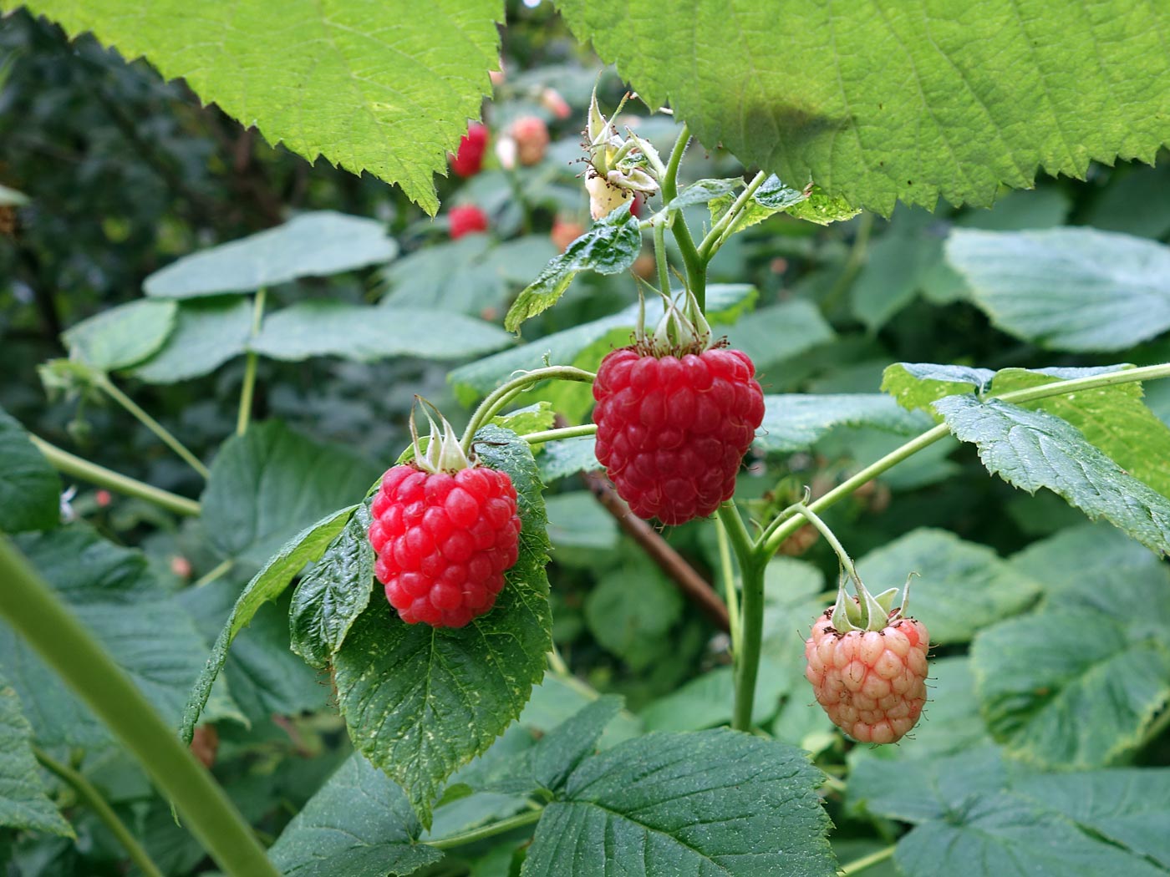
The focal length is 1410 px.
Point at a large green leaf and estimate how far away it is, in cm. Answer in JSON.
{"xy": [450, 668], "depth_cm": 16.6}
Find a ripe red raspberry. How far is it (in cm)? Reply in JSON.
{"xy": [675, 427], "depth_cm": 16.3}
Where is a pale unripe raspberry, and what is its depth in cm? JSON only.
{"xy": [869, 677], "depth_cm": 17.5}
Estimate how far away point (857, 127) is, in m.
0.155
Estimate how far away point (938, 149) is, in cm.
15.6
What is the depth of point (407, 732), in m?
0.161
